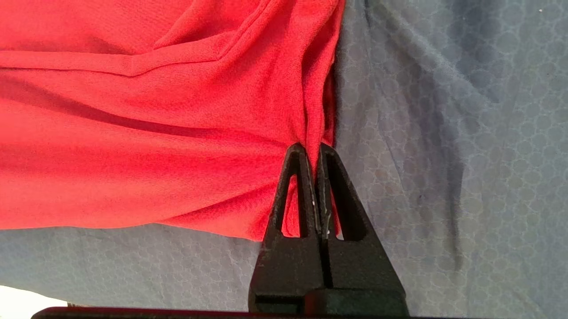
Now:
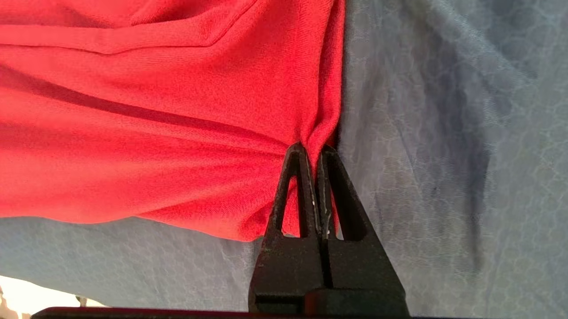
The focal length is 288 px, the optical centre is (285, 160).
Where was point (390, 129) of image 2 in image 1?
[379, 144]
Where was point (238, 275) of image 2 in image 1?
[245, 279]
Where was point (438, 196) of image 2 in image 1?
[423, 203]
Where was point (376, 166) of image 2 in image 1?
[368, 177]
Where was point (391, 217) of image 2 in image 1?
[382, 222]
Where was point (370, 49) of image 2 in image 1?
[361, 76]
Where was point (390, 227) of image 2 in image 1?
[381, 232]
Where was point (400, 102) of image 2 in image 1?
[388, 120]
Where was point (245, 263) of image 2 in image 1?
[249, 269]
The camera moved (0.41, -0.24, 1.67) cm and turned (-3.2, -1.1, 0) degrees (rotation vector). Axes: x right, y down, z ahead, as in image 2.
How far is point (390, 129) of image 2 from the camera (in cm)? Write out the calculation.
Same point in image 1: (379, 144)
Lens distortion: small
Without the rotation = (379, 144) rotated by (3.2, 1.1, 0) degrees = (386, 128)
Disparity in x = 386 - 390 = -4 px, too small to triangulate
Estimated depth ≈ 12.5 cm
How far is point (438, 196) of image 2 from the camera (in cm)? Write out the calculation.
Same point in image 1: (423, 203)
Lens distortion: small
Without the rotation = (423, 203) rotated by (3.2, 1.1, 0) degrees = (429, 187)
Disparity in x = 429 - 438 = -9 px, too small to triangulate
Estimated depth ≈ 12.6 cm
